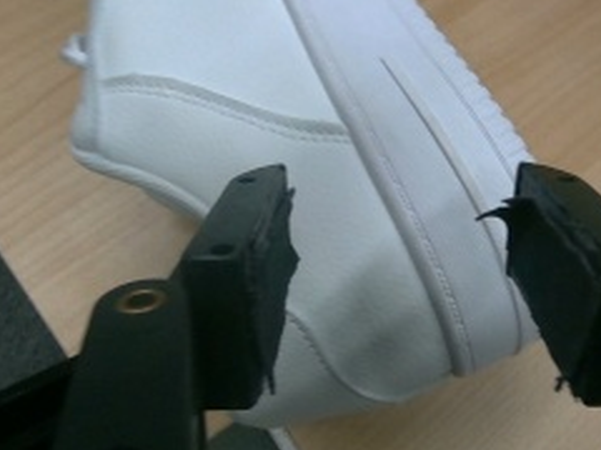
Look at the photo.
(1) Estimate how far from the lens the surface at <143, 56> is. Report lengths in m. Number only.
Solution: 0.152
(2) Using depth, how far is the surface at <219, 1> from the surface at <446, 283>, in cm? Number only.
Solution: 9.8
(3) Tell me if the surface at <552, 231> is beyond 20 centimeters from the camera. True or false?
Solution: false
